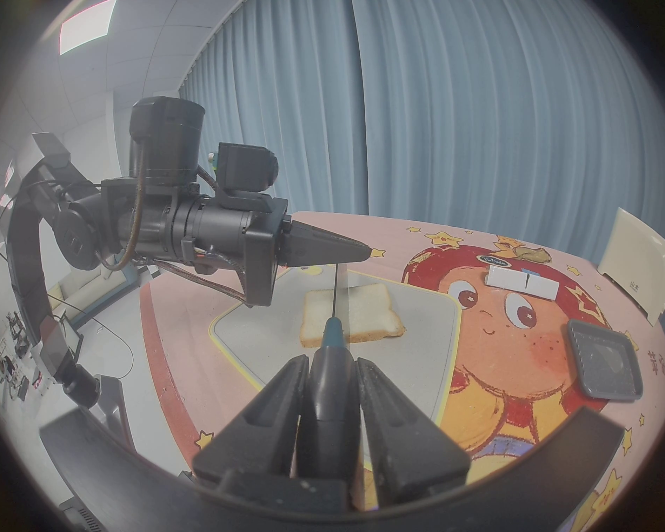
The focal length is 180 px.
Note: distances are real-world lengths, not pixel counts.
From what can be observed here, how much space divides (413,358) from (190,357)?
9.14 inches

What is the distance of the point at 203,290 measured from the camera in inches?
10.91

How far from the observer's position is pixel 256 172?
102 mm

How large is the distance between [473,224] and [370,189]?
57.1cm

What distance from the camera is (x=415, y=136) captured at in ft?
2.353

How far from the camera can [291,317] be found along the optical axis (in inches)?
8.11

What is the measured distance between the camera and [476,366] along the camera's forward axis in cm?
12.4

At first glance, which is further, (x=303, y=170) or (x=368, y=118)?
(x=303, y=170)

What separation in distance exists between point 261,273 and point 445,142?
3.238 feet

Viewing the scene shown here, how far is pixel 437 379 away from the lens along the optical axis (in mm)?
121

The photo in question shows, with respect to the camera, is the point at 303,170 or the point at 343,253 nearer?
the point at 343,253

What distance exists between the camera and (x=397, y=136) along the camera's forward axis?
2.524ft

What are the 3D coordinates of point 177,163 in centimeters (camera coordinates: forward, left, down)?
(9.0, 10.5, -6.9)

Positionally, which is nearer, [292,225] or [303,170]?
[292,225]

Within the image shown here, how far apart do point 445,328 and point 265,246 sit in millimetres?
183

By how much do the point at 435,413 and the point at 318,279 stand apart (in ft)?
0.699

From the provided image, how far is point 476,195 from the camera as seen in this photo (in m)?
0.695

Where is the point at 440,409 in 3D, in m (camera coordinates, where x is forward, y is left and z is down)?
(0.100, -0.080, 0.106)

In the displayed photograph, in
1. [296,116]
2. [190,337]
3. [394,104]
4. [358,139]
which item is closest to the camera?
[190,337]

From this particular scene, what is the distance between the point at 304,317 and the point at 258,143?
1678 millimetres

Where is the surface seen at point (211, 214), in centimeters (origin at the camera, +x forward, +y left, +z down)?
(10.5, 8.0, -3.4)

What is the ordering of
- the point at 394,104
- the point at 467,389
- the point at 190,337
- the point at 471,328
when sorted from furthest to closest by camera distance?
the point at 394,104, the point at 190,337, the point at 471,328, the point at 467,389

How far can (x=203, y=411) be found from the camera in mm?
110
